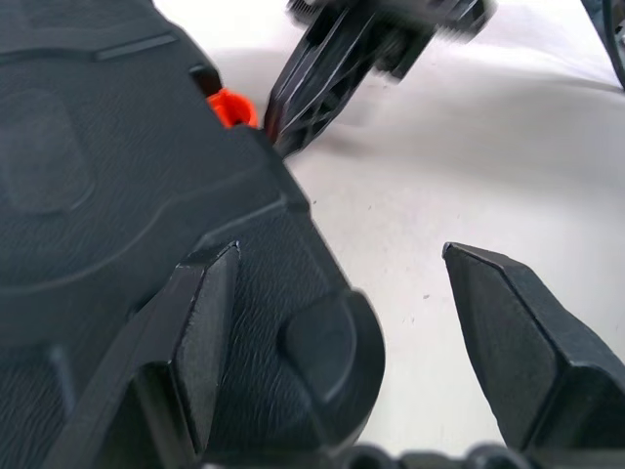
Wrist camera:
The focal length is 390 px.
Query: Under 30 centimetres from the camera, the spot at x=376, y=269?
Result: yes
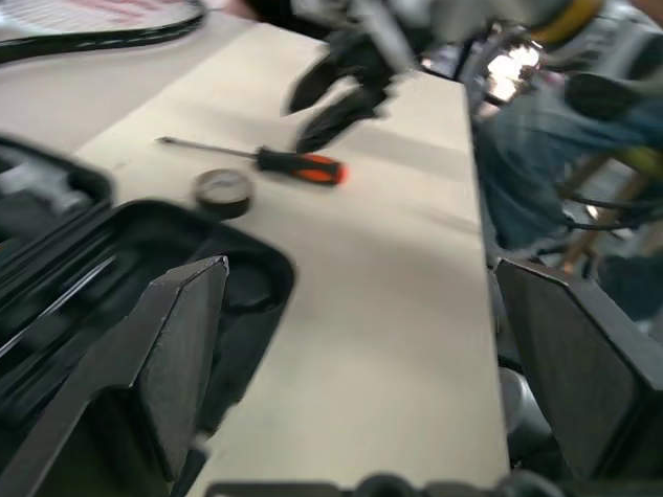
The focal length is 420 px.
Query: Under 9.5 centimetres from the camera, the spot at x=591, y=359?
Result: yes
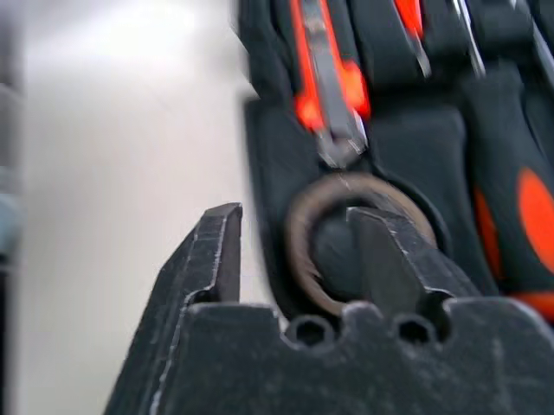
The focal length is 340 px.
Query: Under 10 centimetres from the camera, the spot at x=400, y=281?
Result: yes
